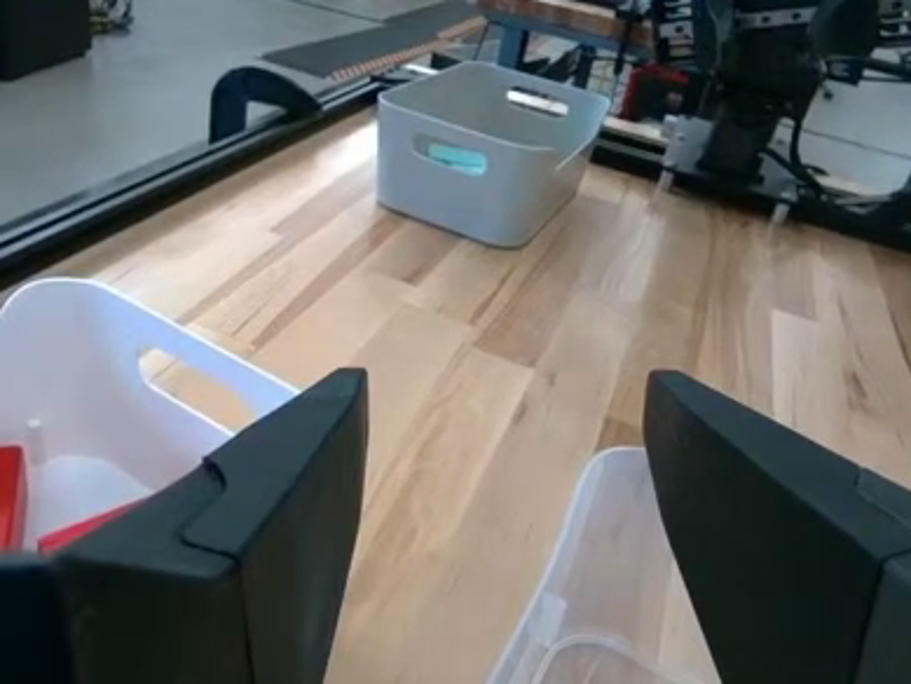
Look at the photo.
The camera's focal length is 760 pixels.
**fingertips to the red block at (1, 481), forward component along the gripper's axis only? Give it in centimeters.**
Close to 12.5 cm.

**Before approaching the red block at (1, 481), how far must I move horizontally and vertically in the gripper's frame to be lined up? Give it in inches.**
Shift 6.6 in left and 4.0 in down.

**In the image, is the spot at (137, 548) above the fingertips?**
No.

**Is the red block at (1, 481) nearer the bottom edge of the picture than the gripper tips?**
Yes.

